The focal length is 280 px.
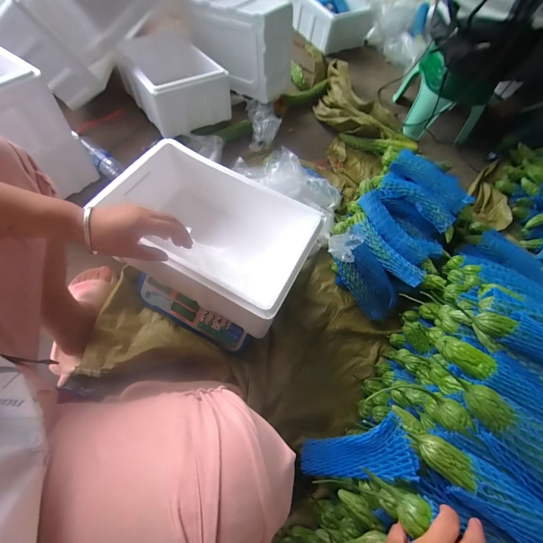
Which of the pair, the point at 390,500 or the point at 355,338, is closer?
the point at 390,500

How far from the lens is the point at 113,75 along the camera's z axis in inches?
36.20

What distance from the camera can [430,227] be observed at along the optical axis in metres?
0.810

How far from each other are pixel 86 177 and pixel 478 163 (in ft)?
4.563

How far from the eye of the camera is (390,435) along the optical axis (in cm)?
39.1

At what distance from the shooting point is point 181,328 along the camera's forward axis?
2.196ft

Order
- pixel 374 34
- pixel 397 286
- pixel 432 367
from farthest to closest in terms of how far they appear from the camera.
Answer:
pixel 374 34 > pixel 397 286 > pixel 432 367

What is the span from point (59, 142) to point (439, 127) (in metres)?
1.289

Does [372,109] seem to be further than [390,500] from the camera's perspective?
Yes

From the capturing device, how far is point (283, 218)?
0.607 metres

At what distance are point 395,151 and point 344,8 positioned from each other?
3.863ft

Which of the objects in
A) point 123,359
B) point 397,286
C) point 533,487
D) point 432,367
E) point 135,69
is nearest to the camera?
point 533,487

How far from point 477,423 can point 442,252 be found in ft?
1.640

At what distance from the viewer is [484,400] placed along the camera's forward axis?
365 mm

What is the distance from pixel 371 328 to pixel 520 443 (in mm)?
396

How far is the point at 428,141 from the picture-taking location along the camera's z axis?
1126 mm

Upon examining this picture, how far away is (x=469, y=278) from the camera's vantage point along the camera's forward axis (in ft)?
2.066

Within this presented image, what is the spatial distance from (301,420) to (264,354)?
0.161m

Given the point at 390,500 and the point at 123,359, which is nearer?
the point at 390,500

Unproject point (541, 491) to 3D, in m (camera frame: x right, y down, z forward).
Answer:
(0.346, 0.282, 0.354)

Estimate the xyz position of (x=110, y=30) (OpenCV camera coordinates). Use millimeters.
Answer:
(-560, -839, 959)

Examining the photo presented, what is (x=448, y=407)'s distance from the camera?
391 mm

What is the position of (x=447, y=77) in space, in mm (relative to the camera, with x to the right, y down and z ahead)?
(589, -647, 923)
